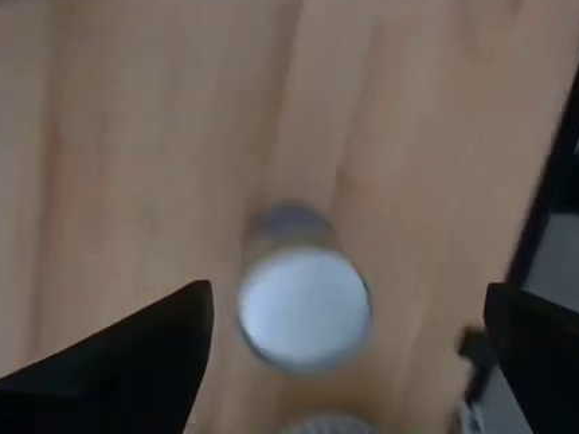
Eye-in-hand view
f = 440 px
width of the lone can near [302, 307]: 0.063 metres
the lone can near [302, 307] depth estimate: 0.221 metres
